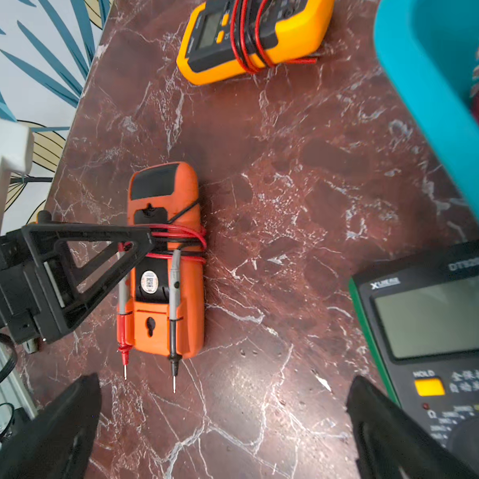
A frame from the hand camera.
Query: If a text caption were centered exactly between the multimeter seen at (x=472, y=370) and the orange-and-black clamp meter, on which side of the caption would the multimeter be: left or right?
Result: right
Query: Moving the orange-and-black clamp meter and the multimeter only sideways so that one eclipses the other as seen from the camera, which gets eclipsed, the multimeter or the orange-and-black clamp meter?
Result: the orange-and-black clamp meter
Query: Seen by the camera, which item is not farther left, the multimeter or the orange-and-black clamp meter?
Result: the multimeter
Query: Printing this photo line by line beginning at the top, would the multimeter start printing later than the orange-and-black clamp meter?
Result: yes
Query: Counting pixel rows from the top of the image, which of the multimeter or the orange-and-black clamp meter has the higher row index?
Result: the multimeter
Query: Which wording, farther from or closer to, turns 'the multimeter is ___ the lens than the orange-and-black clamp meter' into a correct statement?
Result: closer to
